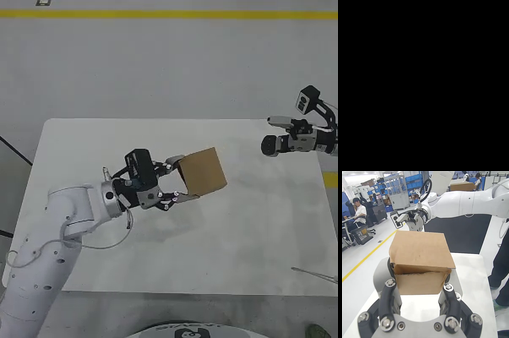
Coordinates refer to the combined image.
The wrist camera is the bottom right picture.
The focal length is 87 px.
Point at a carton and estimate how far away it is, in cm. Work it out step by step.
Location: (421, 252)
Opposite edges: (390, 263), (453, 261)
Span in pixels = √((453 - 390)² + (263 - 261)²) = 63 px
True span ≈ 7.6 cm
Distance = focal length × true span / span in pixels = 87 × 7.6 / 63 = 10.5 cm
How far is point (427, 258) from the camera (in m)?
0.106
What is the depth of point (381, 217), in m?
4.032
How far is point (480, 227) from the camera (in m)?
0.918
